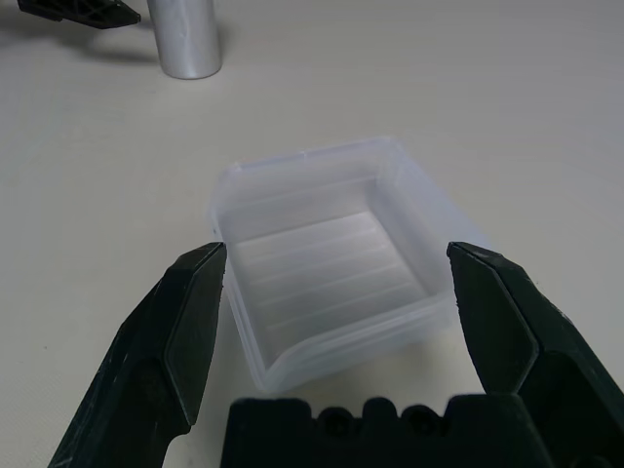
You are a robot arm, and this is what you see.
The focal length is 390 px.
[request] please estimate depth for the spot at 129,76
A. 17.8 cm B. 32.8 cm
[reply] B.
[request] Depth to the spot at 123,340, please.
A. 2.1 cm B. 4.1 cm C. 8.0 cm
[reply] C.
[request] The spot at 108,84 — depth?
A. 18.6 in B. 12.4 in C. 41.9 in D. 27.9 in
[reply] B.
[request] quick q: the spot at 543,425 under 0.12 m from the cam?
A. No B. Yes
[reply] B.
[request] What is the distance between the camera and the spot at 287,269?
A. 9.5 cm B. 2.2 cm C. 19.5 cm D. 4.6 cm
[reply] C.
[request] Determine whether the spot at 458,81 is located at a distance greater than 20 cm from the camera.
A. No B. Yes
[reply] B.
